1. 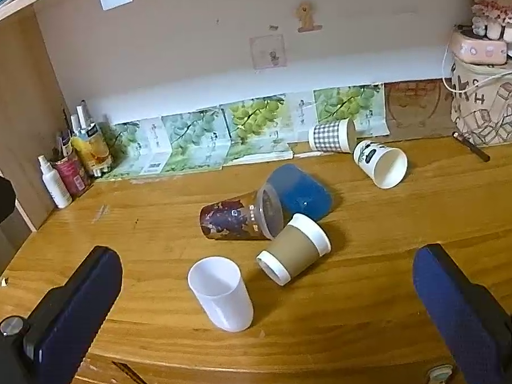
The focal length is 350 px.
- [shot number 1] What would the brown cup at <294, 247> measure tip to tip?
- roughly 0.094 m
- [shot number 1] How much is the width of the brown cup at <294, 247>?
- roughly 0.060 m
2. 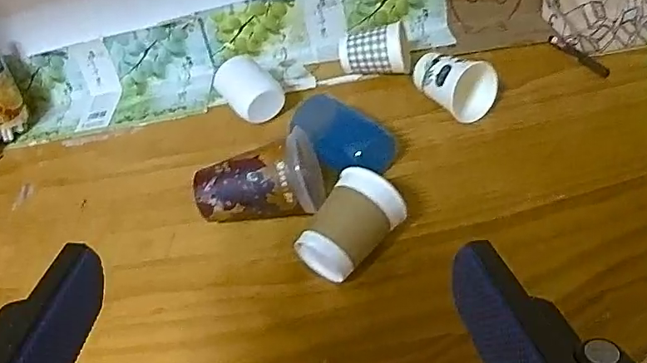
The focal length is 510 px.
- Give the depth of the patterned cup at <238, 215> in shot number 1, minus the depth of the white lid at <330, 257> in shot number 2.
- 0.104 m
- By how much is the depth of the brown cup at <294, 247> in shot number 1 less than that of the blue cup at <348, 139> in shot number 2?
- 0.076 m
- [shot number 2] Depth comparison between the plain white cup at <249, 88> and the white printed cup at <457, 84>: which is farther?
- the plain white cup
